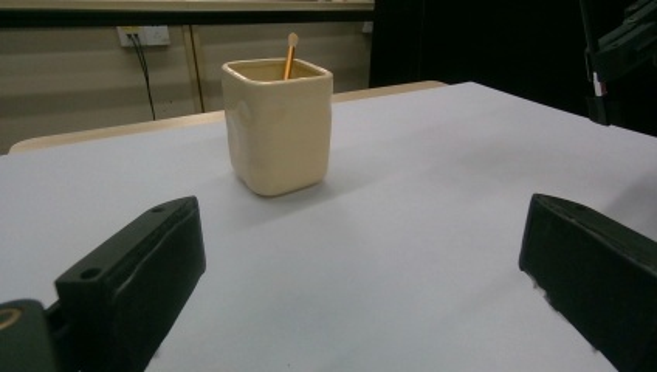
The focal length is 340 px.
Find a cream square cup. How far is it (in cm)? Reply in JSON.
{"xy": [278, 124], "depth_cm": 27.7}
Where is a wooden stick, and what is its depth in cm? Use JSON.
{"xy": [288, 55], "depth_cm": 33.0}
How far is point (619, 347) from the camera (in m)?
0.06
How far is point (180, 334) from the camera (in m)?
0.20
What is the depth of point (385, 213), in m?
0.31
